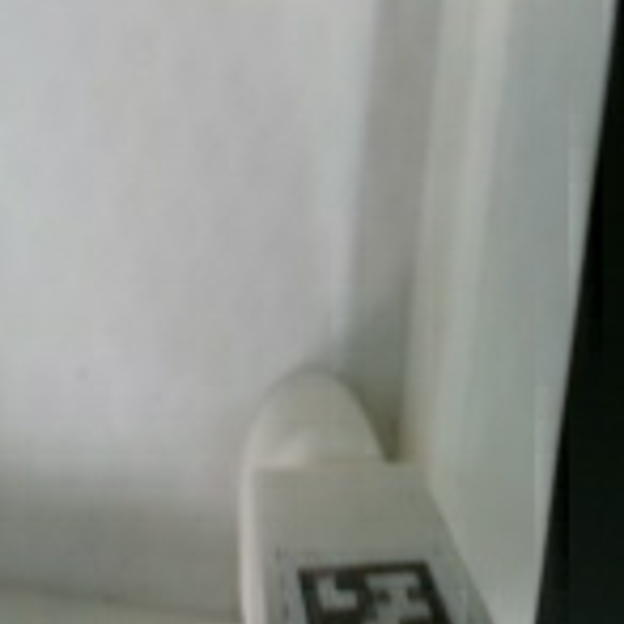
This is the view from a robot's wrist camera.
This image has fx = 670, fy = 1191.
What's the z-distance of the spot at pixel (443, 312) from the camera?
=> The distance from the camera to the spot at pixel (443, 312) is 13.3 cm.
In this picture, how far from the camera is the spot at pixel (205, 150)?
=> From the look of it, the spot at pixel (205, 150) is 14.5 cm from the camera.
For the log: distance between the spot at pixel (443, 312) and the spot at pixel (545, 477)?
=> The real-world distance between the spot at pixel (443, 312) and the spot at pixel (545, 477) is approximately 2.9 cm.
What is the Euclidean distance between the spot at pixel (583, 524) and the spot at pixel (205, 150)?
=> From the spot at pixel (583, 524) to the spot at pixel (205, 150) it is 10.8 cm.
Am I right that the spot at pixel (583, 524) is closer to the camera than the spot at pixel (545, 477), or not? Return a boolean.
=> false
